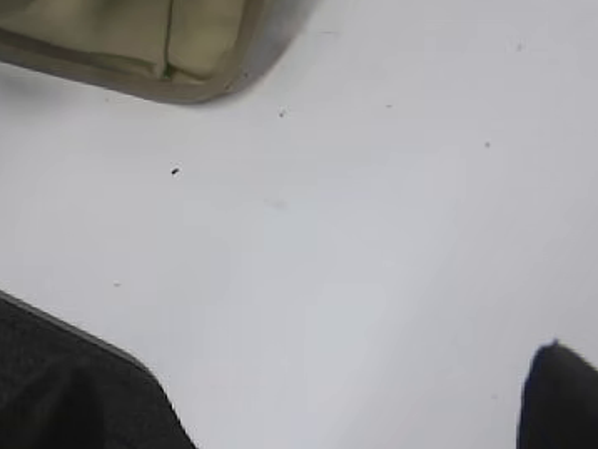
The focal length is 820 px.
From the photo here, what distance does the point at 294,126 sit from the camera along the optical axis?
393 mm

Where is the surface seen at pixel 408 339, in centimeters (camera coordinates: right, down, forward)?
(4.6, 4.8, 34.1)

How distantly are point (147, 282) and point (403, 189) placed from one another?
0.400 ft

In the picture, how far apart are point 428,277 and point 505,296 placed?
0.109ft

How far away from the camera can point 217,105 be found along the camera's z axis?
400 millimetres

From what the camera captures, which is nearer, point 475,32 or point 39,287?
point 39,287

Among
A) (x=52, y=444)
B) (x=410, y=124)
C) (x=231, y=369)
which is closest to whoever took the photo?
(x=52, y=444)

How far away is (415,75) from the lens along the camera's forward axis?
40.2cm

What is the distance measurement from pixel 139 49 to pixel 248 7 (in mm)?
56

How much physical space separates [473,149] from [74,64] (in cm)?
19.9

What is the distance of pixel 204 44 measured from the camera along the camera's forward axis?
0.385 meters

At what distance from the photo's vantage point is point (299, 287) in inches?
13.97

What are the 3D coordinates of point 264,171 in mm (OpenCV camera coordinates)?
(-16, -25, 382)

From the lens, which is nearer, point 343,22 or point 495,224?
point 495,224

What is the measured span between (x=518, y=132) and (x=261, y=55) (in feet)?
0.432

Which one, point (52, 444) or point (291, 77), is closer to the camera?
point (52, 444)

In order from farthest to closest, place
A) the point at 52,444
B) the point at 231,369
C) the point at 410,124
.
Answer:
the point at 410,124 > the point at 231,369 > the point at 52,444

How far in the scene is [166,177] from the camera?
1.259ft

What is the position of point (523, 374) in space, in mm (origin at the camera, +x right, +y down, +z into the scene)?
(92, 61, 331)

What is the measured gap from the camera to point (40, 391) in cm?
10.6

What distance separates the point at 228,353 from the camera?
1.125ft

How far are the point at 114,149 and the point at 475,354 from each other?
192 millimetres

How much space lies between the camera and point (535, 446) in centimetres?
11.2
